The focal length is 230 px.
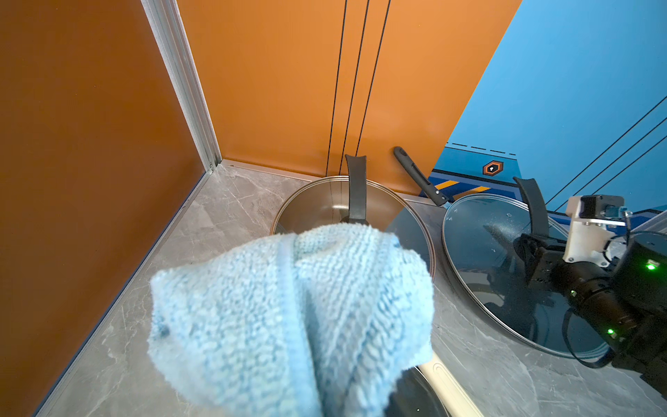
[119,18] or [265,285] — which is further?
[119,18]

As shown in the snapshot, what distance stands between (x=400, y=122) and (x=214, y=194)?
48.7 centimetres

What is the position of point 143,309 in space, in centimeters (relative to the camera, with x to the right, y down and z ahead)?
(-33.2, 17.8, 42.2)

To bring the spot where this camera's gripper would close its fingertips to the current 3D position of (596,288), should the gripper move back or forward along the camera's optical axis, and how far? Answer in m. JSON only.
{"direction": "forward", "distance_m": 0.197}

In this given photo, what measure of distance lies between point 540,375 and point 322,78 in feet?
2.179

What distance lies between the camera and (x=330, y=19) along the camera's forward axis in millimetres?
423

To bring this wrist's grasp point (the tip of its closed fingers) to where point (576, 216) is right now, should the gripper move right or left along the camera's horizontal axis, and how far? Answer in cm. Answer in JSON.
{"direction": "right", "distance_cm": 35.2}

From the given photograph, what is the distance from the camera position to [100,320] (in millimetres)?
418

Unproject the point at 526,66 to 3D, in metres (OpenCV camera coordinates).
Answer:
(0.368, -0.237, 0.426)

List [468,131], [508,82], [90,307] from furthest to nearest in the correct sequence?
[468,131]
[508,82]
[90,307]

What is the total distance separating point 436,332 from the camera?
0.439m

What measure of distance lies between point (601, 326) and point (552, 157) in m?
0.404

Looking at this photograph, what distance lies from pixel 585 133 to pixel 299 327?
71.9 cm

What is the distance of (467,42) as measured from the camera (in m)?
0.414

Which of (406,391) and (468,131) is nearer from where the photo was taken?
(406,391)

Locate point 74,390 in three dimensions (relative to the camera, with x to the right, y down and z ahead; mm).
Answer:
(-376, 260, 347)

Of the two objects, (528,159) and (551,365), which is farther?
(528,159)

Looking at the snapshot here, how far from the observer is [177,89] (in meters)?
0.523

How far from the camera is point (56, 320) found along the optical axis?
1.156 ft

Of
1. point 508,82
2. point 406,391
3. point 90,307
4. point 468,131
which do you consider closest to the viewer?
point 406,391

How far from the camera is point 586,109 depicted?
0.458 m

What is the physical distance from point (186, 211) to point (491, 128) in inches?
28.93

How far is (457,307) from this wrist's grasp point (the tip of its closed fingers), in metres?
0.481

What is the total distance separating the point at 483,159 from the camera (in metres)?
0.570

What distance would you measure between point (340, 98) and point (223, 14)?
267 millimetres

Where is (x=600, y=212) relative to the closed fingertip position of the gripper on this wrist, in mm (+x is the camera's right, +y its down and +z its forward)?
(360, -41, 210)

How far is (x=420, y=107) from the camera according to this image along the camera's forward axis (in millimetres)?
506
